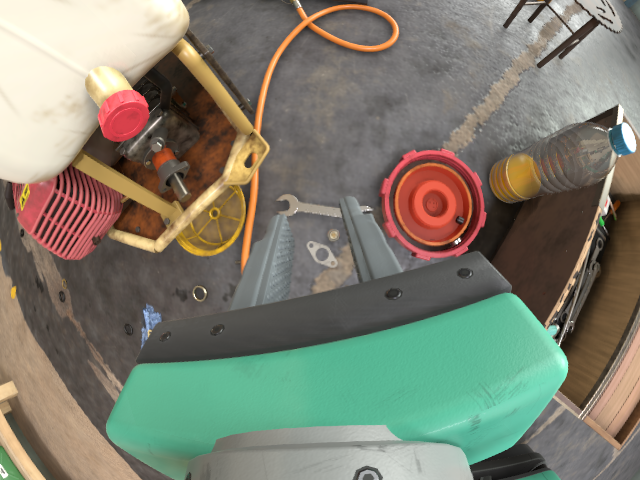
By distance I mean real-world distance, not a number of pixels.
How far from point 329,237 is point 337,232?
0.015 metres

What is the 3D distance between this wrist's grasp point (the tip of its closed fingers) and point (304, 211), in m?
0.270

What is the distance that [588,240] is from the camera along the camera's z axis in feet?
0.692

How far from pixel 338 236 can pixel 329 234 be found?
15mm

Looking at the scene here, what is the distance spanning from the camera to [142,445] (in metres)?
0.040

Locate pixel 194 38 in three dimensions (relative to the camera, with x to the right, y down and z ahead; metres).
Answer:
(-0.142, -0.229, 0.227)

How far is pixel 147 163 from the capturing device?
0.339 metres

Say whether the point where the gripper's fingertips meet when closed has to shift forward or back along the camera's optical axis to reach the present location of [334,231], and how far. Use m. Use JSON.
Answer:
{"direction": "forward", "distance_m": 0.258}

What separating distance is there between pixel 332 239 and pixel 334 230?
0.015 m

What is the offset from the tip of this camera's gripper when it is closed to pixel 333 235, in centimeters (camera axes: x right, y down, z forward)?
(2.5, 0.5, 26.1)

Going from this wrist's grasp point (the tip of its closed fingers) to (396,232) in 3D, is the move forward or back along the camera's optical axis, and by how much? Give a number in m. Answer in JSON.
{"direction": "forward", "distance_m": 0.220}

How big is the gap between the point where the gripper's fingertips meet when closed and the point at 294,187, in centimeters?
28.8

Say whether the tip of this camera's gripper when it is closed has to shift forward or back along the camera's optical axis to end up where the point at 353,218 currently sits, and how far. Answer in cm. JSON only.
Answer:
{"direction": "back", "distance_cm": 4.4}

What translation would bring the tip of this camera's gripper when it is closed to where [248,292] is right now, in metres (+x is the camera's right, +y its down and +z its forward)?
(-0.026, 0.033, -0.080)

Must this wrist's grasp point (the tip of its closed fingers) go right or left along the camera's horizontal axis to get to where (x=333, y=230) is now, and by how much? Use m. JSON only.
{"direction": "right", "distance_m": 0.025}

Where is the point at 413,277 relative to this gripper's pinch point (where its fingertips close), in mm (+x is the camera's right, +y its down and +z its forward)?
(28, 23, -114)

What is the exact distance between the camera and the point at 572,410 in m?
0.209

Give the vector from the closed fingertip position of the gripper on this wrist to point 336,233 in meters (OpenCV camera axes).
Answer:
(0.030, 0.002, 0.257)

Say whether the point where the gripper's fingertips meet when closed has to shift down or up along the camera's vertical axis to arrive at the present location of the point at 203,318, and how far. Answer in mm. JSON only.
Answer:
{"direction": "down", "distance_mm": 37}

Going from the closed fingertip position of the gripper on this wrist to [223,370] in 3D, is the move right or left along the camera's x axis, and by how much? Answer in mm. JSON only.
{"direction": "left", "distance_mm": 20}
